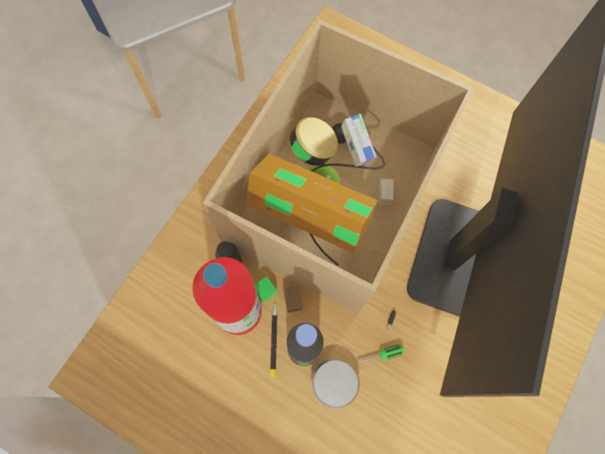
Query: Guess how far the block near 386,191 is from the lens.
Result: about 102.3 centimetres
Query: Work out how far the can near 335,384 is from the box near 310,202.
Result: about 32.6 centimetres
Query: Looking at this photo, what's the depth of the can near 335,384?
Result: about 90.6 centimetres
Query: Measure how much further back the spot at pixel 189,181 is relative to the box near 310,202.
Result: about 119.5 centimetres
Query: Camera-wise, the spot at pixel 431,50 or the bottle near 228,295, which is closer?
Result: the bottle near 228,295
Query: Let me know the depth of the spot at pixel 420,2.
Result: about 232.2 centimetres
Query: does the spot at pixel 228,230 exceed 70 centimetres in distance from the camera
Result: yes
